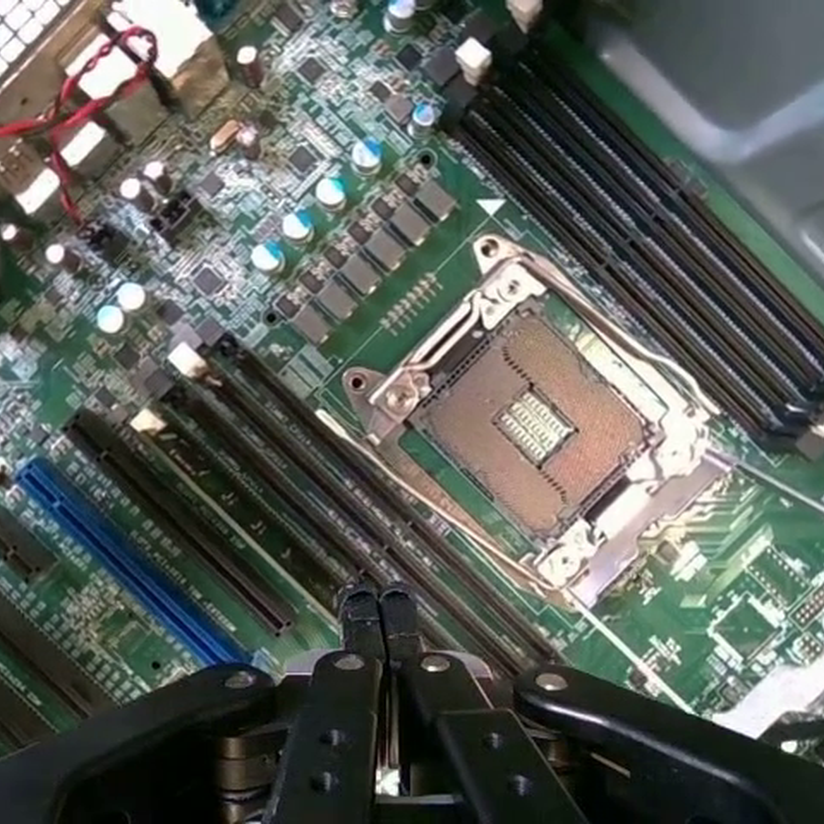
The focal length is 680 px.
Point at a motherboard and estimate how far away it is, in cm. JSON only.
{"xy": [292, 327], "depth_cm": 20.5}
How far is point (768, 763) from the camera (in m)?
0.080
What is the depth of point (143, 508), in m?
0.200
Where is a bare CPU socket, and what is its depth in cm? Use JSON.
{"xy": [533, 414], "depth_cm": 20.5}
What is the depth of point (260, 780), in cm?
9.9
